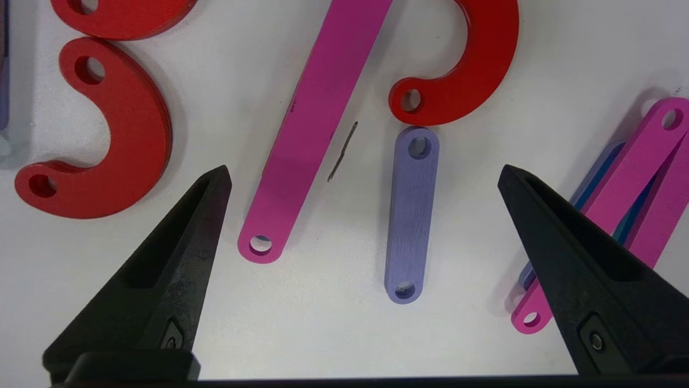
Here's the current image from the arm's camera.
depth from camera for the purple strip at (411, 214) About 0.158 m
Where along the depth axis is the surface at (389, 338), counting from the camera? About 0.188 m
What's the distance from my viewpoint to the surface at (239, 257)? About 0.162 m
